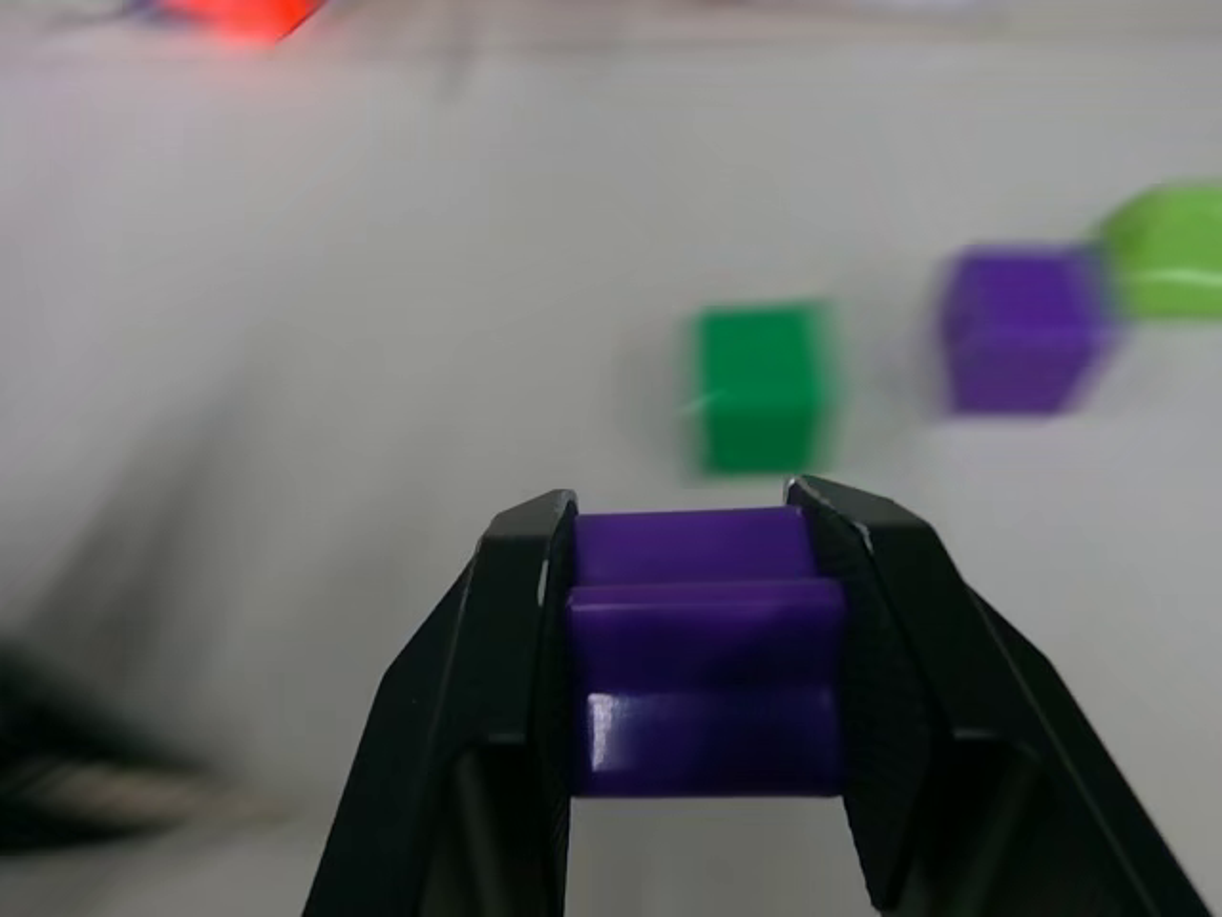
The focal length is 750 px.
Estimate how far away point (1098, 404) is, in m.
0.179
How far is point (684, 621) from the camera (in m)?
0.071
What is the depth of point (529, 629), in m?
0.064
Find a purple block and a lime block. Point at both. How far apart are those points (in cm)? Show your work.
Purple block: pixel (707, 661), depth ≈ 7.2 cm
Lime block: pixel (1165, 247), depth ≈ 17.9 cm
Difference in the image plane ≈ 14.4 cm
Depth difference = 17.9 − 7.2 = 10.7 cm
Straight-line distance = √(difference in the image plane² + depth difference²) = √(14.4² + 10.7²) = 17.9 cm
